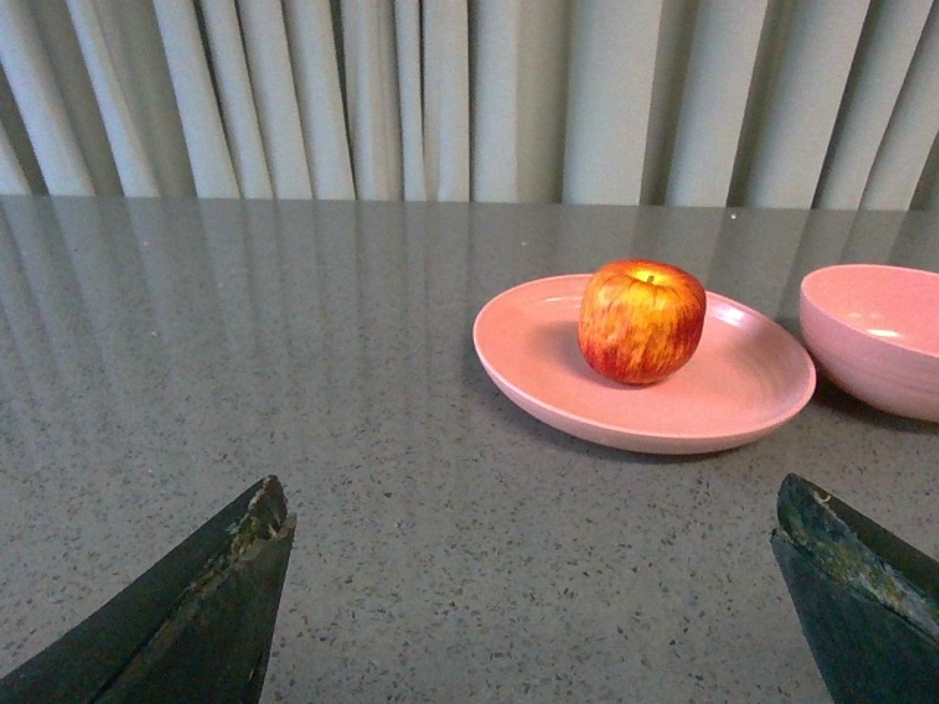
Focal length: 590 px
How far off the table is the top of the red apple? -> about 6.7 centimeters
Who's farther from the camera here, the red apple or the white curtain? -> the white curtain
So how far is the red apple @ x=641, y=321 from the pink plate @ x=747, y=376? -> about 9.4 centimeters
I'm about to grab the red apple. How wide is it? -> about 6.6 centimeters
